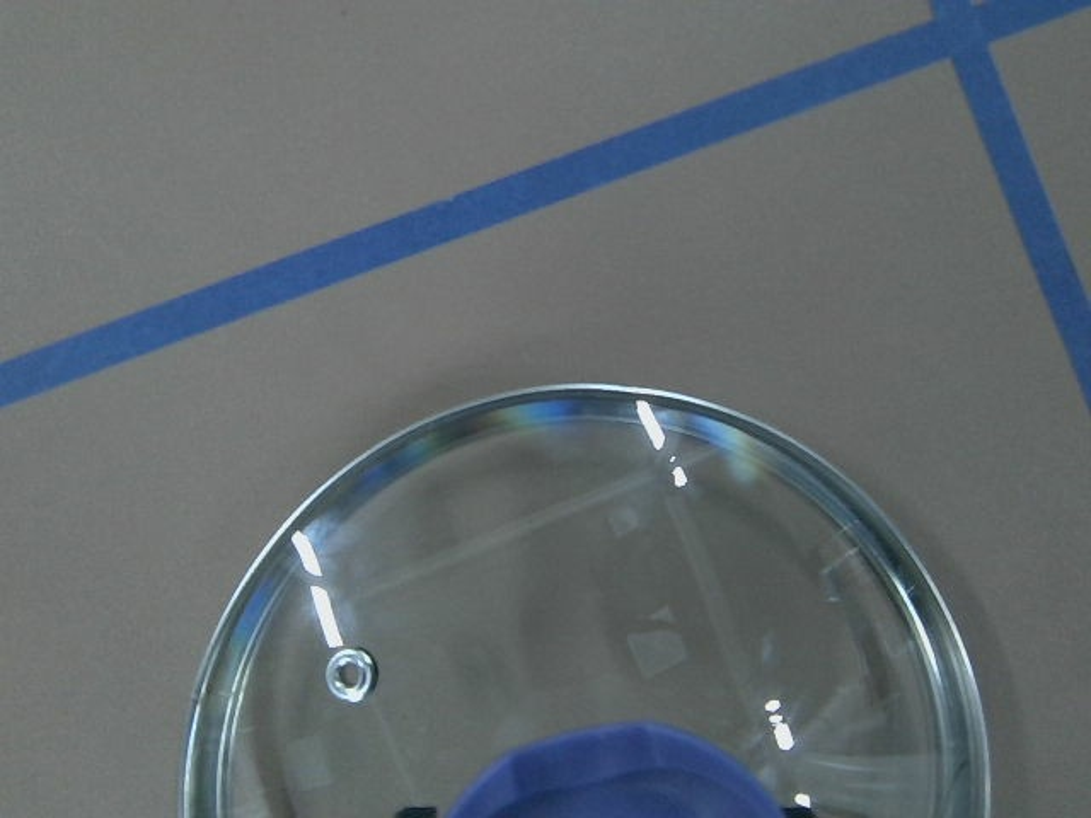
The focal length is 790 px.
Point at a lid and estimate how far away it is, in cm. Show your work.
Location: (558, 561)
Edge pixels: (232, 601), (940, 601)
Size in pixels = 940 − 232 = 708 px
True size ≈ 16.8 cm
Depth = focal length × true size / size in pixels = 790 × 16.8 / 708 = 18.7 cm
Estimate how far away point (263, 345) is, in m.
0.189
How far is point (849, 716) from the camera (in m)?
0.189
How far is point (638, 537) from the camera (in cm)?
18.9
